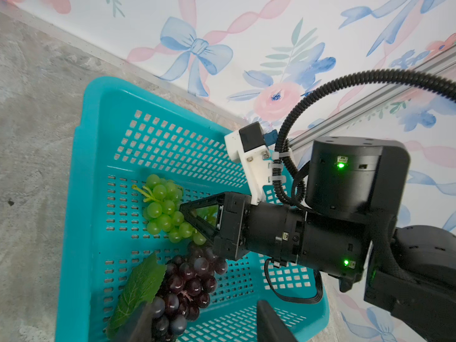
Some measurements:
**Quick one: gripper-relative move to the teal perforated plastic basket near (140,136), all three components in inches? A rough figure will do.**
3 left; 1 up; 7 forward

